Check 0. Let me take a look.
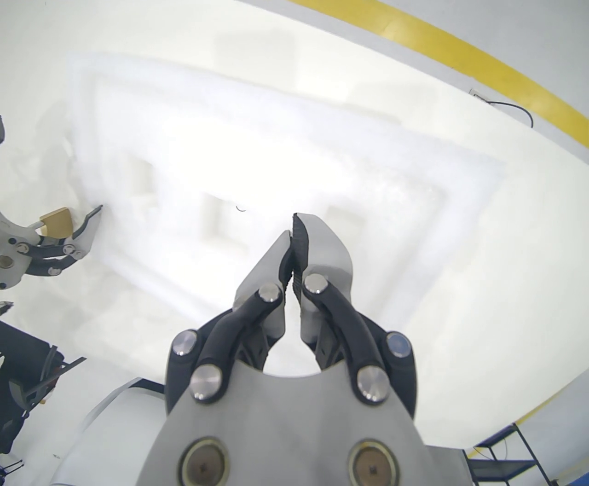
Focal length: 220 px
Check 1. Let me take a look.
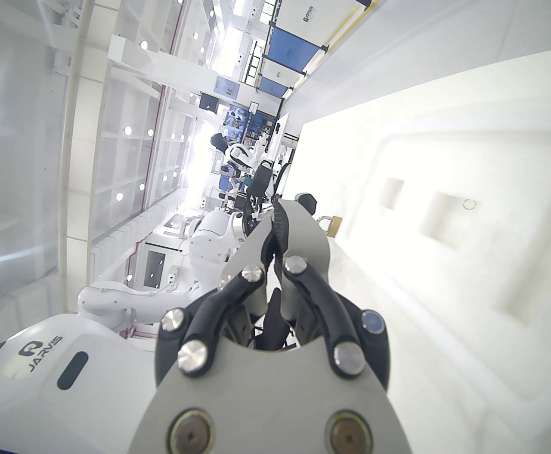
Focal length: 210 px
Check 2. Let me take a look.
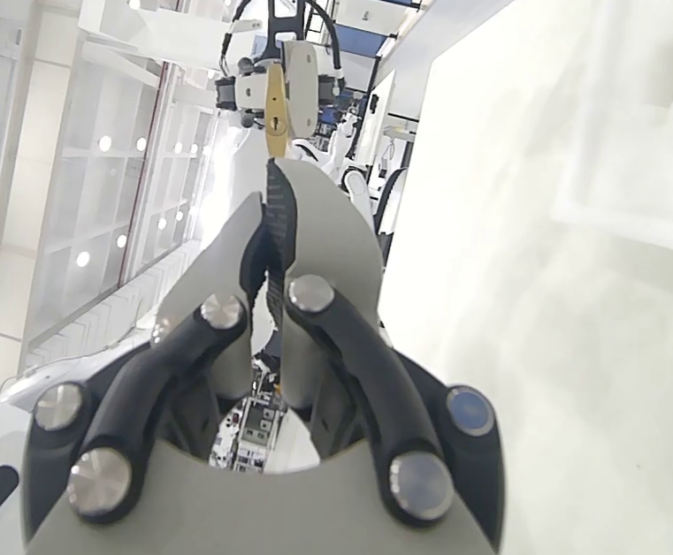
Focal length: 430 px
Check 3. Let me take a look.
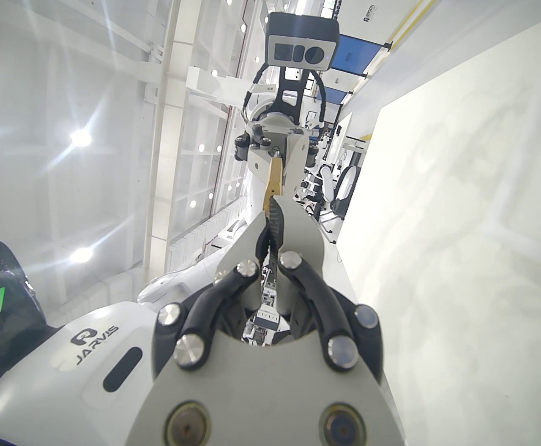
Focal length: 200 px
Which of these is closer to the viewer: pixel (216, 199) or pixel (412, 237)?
Pixel (412, 237)
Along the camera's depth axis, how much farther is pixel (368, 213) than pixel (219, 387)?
60.7cm
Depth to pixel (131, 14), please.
245.5cm
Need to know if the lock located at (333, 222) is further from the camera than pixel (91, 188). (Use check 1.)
No
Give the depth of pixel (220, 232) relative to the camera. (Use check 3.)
621.9cm
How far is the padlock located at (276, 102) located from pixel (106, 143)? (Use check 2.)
505.0cm
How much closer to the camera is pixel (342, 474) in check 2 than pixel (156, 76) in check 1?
320.5cm
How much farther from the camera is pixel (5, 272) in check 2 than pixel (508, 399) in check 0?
299.4cm
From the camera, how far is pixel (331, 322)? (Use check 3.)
6.4cm
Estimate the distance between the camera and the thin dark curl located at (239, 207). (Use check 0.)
21.5cm
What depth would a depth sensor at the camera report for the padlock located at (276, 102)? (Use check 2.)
21.5cm
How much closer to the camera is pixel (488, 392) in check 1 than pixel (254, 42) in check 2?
19.3cm
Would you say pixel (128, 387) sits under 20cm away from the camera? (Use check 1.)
No
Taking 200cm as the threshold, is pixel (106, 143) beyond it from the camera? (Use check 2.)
Yes
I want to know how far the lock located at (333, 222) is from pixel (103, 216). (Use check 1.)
505.9cm
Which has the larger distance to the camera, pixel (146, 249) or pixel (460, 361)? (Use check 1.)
Pixel (146, 249)
